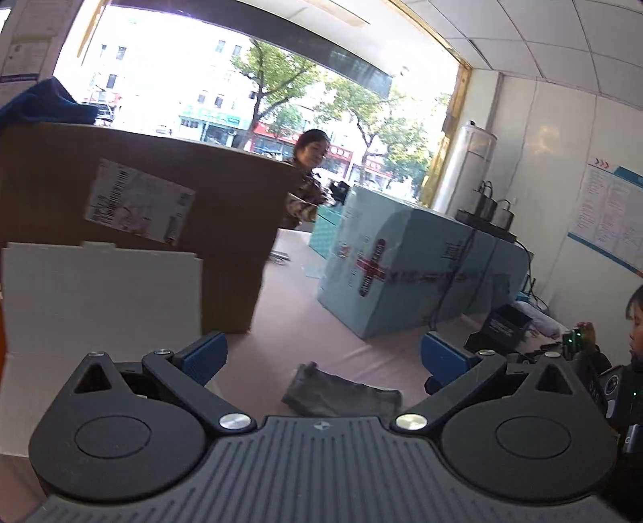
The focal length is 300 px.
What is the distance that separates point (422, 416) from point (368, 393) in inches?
15.38

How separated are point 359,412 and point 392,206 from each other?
1.196 ft

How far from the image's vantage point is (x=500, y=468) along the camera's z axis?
0.040 meters

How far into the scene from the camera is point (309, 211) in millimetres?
1342

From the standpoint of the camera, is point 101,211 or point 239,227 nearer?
point 101,211

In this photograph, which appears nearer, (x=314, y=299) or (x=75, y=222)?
(x=75, y=222)

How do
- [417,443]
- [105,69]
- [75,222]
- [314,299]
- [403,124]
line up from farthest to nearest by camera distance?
[403,124]
[105,69]
[314,299]
[75,222]
[417,443]

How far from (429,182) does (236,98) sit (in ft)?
8.120

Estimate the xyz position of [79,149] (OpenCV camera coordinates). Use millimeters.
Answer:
(-276, -129, 240)

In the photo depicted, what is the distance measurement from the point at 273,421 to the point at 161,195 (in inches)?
13.52

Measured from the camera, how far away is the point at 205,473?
0.043 m

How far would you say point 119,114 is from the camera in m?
2.485

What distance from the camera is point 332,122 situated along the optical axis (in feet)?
12.780

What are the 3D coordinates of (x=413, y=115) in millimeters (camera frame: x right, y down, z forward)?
(1231, -2002, 3621)

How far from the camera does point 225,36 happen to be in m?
2.676

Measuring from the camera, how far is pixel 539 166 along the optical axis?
2.164 meters

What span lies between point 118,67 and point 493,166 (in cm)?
413.3

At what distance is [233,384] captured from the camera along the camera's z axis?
0.381 m

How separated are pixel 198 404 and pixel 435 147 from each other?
353.8cm

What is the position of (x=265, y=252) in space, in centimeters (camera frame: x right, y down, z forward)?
(-8.5, -1.6, 44.6)

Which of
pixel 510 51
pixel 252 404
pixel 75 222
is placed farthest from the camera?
pixel 510 51

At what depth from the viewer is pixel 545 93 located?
1.978 metres
